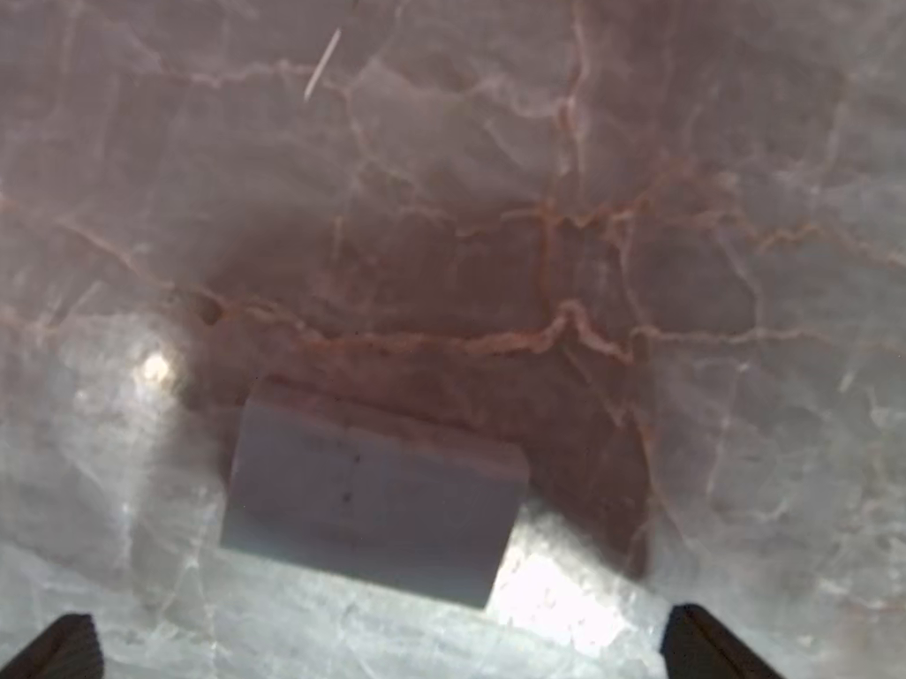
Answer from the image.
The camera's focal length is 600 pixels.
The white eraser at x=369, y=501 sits 2.2 cm from the gripper's fingertips.
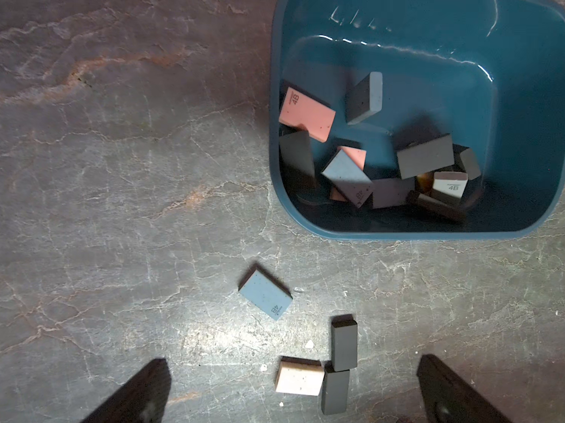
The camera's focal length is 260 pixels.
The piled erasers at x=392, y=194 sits 18.5 cm from the gripper's fingertips.
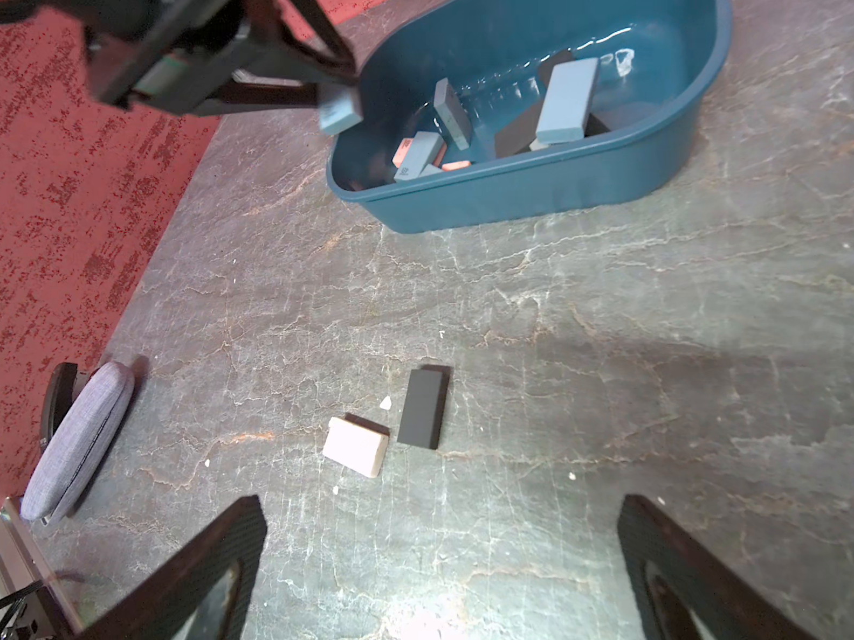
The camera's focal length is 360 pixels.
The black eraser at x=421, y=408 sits 13.2 cm from the gripper's fingertips.
